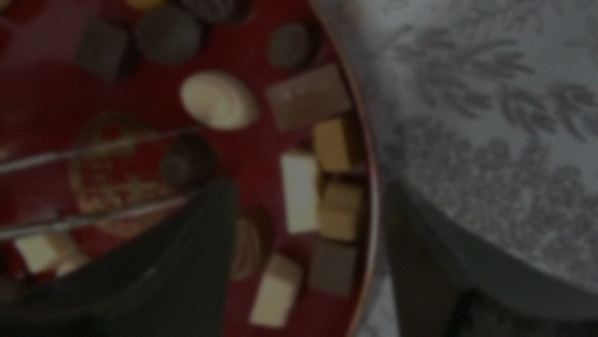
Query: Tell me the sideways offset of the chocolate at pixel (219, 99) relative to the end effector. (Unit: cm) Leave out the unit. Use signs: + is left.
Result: 4.3
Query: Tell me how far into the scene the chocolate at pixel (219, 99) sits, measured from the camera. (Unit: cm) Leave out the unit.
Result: 26.2
